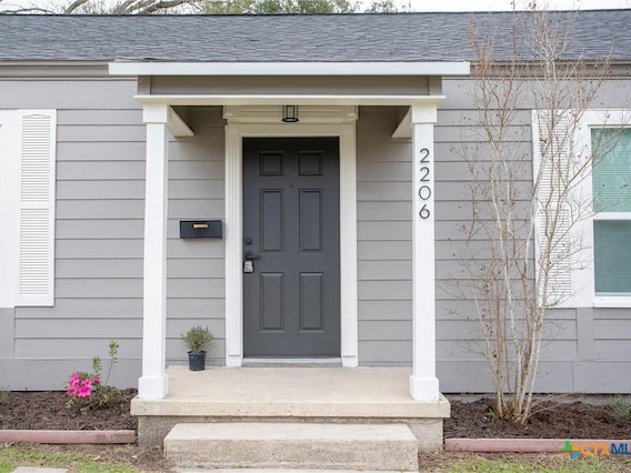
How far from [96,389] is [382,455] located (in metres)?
2.21

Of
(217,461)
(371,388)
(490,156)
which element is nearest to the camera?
(217,461)

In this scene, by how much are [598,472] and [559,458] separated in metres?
0.25

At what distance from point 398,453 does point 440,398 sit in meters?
0.56

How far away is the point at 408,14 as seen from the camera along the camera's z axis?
18.5ft

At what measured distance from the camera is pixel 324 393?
3.55 m

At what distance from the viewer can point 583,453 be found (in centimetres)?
339

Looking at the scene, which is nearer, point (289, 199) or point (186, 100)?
point (186, 100)

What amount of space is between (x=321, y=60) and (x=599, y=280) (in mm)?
2851

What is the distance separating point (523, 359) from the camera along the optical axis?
148 inches

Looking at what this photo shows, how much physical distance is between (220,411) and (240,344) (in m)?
1.04

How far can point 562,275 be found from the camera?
14.1 feet

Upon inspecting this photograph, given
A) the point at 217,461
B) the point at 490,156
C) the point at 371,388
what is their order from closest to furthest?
the point at 217,461 → the point at 371,388 → the point at 490,156

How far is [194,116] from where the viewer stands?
4.40 m

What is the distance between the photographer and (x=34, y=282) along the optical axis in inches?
169

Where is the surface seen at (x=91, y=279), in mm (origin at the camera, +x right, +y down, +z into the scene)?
(-1876, 358, 4328)

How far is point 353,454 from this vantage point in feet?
10.1

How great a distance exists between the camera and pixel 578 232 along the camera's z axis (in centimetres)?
428

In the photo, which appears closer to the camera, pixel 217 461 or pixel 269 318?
pixel 217 461

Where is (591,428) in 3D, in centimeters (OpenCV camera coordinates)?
(191, 133, 369)

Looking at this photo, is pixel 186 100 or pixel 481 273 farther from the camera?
pixel 481 273

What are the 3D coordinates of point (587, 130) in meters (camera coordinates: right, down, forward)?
(2.20, -0.86, 4.31)

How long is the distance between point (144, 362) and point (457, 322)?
2491 mm
